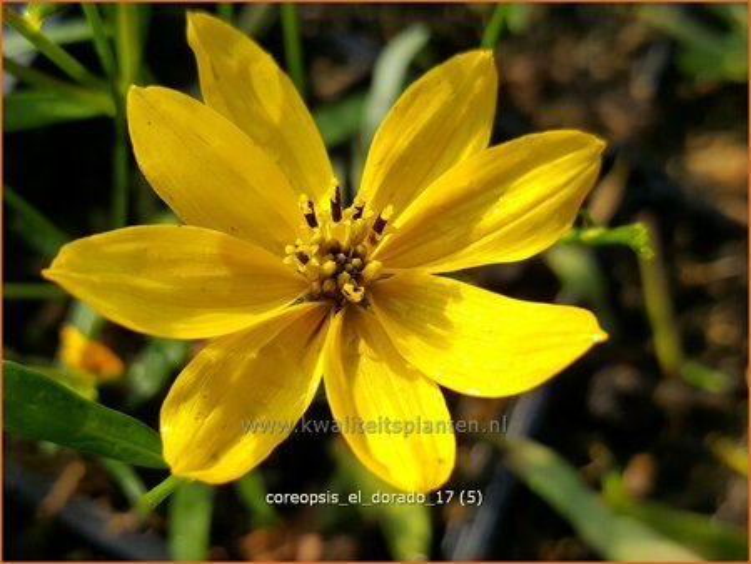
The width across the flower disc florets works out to 1.1 centimeters.
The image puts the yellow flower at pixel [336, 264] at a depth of 14.6 centimeters.
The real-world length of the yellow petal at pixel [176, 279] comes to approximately 2.3 centimeters.
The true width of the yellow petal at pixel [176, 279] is 1.0 centimeters.
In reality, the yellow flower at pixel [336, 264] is 4.9 centimeters wide.
